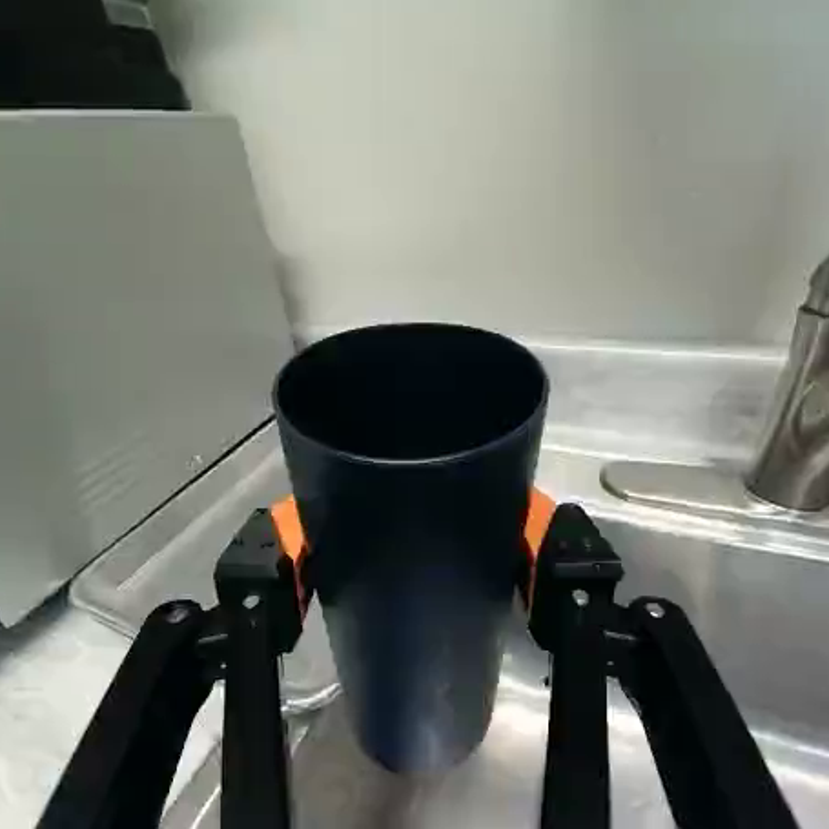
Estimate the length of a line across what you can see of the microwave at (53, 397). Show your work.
Physical size ≈ 32.1 cm
Edges: (53, 112), (53, 591)
Size in the image = 591 - 112 = 479 px
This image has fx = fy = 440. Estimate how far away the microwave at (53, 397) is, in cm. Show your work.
Depth = focal length · physical size / size in the image = 440 · 32.1 / 479 = 29.5 cm
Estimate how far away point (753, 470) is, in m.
0.337
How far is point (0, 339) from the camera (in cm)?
26.2
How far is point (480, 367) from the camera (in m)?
0.166
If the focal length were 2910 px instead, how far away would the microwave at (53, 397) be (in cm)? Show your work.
Depth = focal length · physical size / size in the image = 2910 · 32.1 / 479 = 195.0 cm
